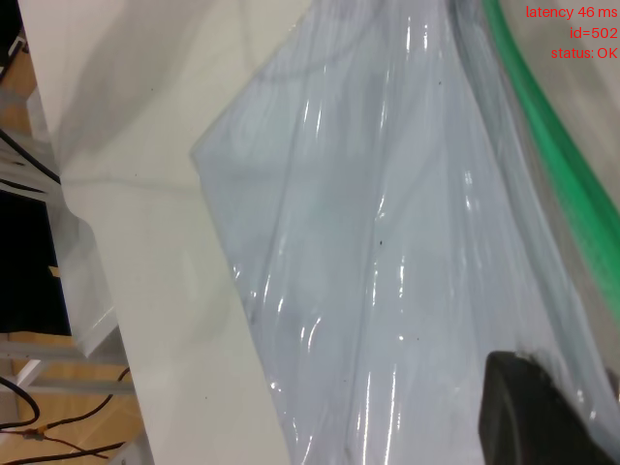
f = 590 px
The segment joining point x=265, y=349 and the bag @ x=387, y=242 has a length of 0.09 meters.
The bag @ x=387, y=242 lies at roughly 0.28 meters from the camera.
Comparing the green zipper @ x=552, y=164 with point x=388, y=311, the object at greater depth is point x=388, y=311.
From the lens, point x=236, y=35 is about 0.40 meters away.
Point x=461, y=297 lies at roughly 0.25 meters from the camera.
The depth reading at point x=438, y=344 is 0.25 meters.
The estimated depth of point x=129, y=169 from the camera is 0.46 meters.
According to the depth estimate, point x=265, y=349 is 0.32 meters from the camera.
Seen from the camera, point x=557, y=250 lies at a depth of 0.23 meters.
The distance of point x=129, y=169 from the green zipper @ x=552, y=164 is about 0.33 meters.
